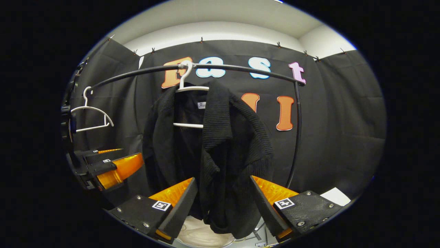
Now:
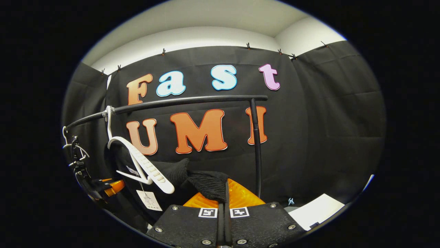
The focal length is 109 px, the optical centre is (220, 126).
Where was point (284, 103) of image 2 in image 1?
[308, 98]
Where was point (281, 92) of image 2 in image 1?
[306, 88]
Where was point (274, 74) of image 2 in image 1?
[301, 72]
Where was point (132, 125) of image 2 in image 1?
hidden
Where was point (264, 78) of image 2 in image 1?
[293, 74]
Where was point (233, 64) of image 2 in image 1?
[267, 58]
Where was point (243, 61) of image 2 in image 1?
[275, 57]
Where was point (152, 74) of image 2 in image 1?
[191, 58]
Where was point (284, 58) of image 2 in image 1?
[309, 59]
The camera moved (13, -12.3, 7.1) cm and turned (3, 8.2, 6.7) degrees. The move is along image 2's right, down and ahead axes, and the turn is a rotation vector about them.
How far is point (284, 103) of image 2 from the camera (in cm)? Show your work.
In image 1: (308, 98)
Lens distortion: too large to triangulate
Depth ≈ 84.9 cm
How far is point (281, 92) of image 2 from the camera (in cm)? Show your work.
In image 1: (306, 88)
Lens distortion: too large to triangulate
Depth ≈ 84.8 cm
